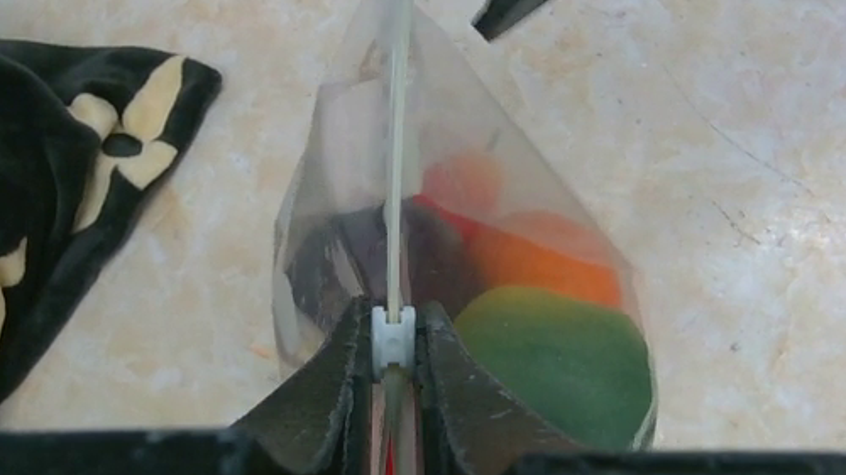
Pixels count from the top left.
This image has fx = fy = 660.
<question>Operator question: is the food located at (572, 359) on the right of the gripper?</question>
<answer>Yes</answer>
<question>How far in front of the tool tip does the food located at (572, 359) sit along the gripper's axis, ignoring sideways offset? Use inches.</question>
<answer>0.9 in</answer>
